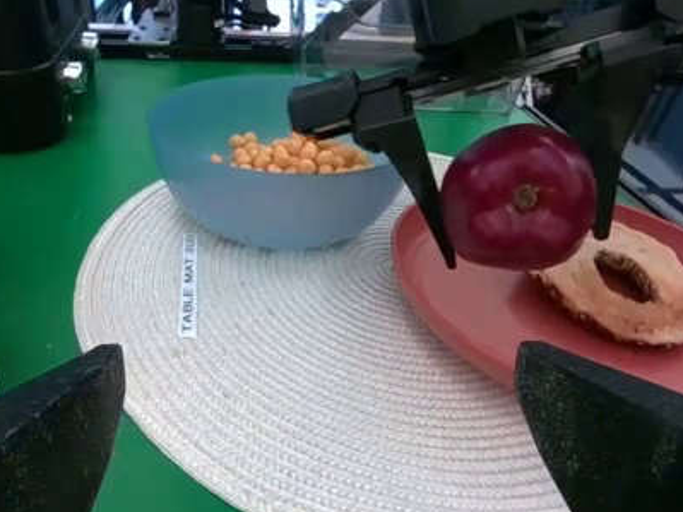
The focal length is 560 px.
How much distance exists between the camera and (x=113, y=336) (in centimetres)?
26.7

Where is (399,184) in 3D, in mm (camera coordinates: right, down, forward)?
(32, -42, 334)

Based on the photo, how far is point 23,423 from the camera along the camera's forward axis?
0.218 feet

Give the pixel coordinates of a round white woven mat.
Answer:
[300,386]

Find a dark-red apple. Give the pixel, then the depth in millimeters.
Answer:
(519, 197), 225 millimeters

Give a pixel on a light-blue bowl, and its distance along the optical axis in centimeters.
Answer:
[266, 190], 29.2 centimeters

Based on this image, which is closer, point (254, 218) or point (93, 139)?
point (254, 218)

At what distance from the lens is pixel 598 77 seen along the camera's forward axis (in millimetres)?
245

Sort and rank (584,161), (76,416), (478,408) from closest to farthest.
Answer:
(76,416) → (584,161) → (478,408)

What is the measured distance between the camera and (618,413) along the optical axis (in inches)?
3.29

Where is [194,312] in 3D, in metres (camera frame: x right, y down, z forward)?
(-0.080, 0.030, 0.289)

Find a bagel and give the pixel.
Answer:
[623, 293]

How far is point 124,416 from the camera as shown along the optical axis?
23.0 centimetres

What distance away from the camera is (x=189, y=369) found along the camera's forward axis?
0.842 feet

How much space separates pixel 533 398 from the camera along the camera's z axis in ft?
0.345

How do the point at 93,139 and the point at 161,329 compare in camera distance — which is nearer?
the point at 161,329

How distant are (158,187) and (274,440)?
232 millimetres

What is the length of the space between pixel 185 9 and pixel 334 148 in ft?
1.276

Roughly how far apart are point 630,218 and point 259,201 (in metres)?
0.241

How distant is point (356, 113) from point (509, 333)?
143 millimetres

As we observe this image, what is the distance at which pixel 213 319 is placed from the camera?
0.287 m
